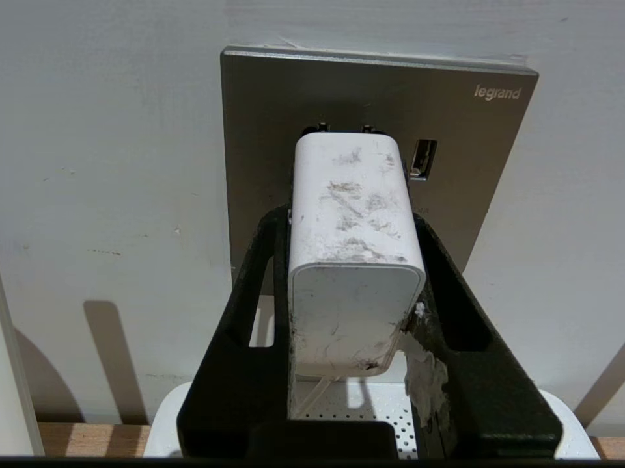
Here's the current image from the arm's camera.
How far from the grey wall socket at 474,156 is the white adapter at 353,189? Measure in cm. Approx. 4.7 cm
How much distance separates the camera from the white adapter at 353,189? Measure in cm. Approx. 10.4 cm
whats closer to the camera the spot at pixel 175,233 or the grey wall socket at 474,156 The grey wall socket at 474,156
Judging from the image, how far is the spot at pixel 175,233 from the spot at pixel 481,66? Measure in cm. Approx. 11.2 cm
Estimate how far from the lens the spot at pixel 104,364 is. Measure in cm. Approx. 19.7 cm
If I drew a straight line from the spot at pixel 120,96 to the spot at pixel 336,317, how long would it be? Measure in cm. Approx. 9.0 cm
